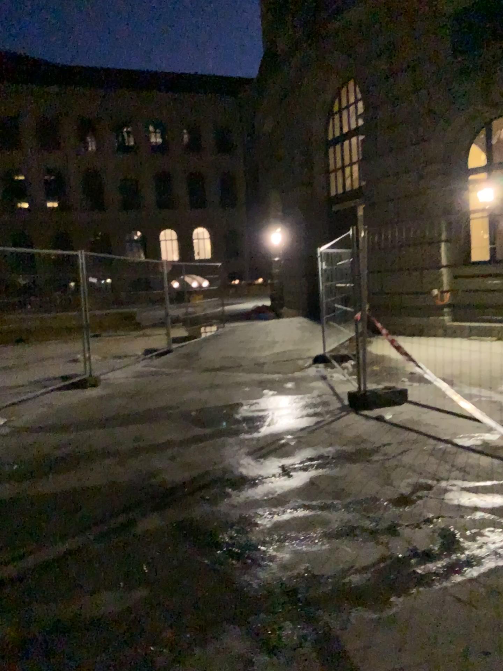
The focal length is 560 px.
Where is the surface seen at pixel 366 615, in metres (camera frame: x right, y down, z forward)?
(0.49, 1.20, 2.33)

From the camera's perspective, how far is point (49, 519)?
3426 millimetres

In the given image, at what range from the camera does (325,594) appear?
2.50 m

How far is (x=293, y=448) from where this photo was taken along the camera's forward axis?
4.60 meters

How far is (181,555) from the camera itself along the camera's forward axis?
9.54ft

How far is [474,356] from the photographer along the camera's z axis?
15.7ft

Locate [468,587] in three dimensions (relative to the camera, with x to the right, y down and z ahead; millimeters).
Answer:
(982, 1163, 2508)

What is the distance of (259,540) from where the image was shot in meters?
3.05

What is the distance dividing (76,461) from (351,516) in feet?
7.60

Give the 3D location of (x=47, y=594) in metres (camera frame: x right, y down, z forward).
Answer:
(-0.94, 1.23, 2.57)

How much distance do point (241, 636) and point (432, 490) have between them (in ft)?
6.02

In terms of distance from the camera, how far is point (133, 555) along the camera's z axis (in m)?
2.93

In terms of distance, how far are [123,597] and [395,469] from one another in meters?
2.19

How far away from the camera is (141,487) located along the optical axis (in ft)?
12.8

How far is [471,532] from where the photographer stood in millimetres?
3025
